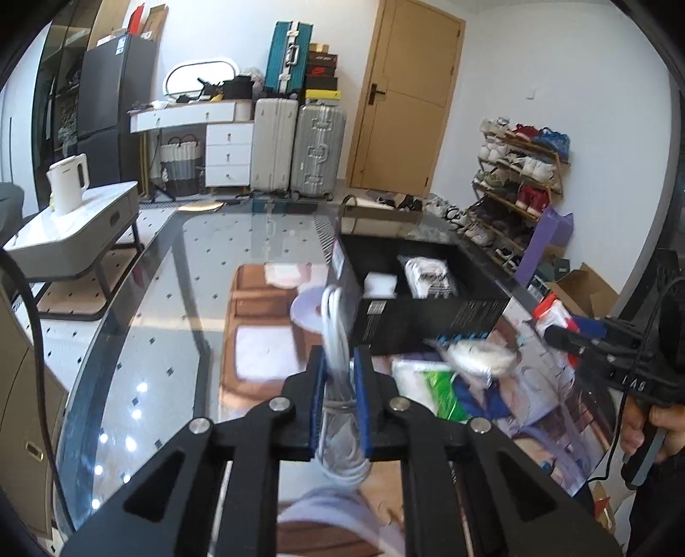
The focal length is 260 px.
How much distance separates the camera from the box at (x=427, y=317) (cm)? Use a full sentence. Measured from the camera, the box at (x=427, y=317) is 22.7 cm away.
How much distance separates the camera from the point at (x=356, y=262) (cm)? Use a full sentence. Measured from the camera, the point at (x=356, y=262) is 31.3 cm away.
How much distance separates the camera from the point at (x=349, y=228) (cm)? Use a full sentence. Measured from the camera, the point at (x=349, y=228) is 52.1 cm away.
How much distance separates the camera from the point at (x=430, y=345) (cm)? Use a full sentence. Measured from the camera, the point at (x=430, y=345) is 25.3 cm away.
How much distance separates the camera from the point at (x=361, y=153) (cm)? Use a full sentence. Measured from the camera, the point at (x=361, y=153) is 224.0 cm away.
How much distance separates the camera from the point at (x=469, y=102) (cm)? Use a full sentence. Measured from the camera, the point at (x=469, y=102) is 178.7 cm away.
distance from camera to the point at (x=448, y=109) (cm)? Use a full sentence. In this image, the depth of the point at (x=448, y=109) is roughly 205.3 cm.
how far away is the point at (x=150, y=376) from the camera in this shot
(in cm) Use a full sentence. The camera sees the point at (x=150, y=376) at a depth of 18.2 cm.
